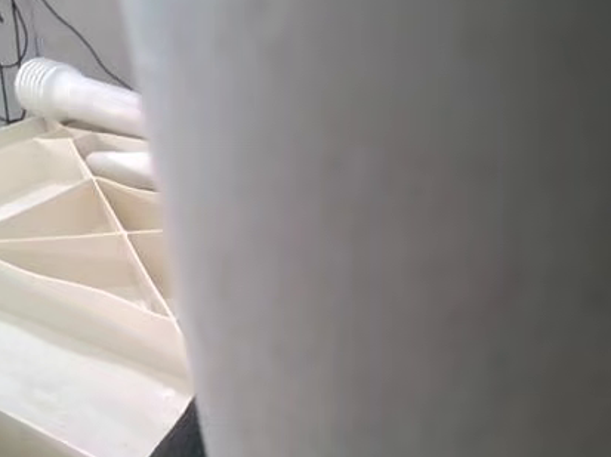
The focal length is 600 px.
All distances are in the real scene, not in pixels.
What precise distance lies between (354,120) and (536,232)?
0.051ft

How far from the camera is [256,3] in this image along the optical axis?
4.3cm

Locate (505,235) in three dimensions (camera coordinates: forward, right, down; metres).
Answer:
(0.043, 0.015, 0.001)

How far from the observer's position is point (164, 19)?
0.047 meters

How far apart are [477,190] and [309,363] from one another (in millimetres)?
20

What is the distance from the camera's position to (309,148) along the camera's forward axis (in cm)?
4.4

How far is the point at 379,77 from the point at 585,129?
0.015 m

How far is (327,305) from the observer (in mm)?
47

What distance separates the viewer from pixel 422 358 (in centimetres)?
4.7

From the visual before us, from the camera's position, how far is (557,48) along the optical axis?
0.039 metres

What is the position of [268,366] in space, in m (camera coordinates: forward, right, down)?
(0.052, -0.003, 0.012)

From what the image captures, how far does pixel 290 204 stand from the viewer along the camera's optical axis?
46mm

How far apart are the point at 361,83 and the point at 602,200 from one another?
1.9 cm

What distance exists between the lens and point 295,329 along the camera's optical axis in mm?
49

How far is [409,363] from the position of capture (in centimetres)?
4.7

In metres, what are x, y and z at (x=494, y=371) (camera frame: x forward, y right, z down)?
(0.047, 0.015, 0.012)

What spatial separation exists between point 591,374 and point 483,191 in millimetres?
18
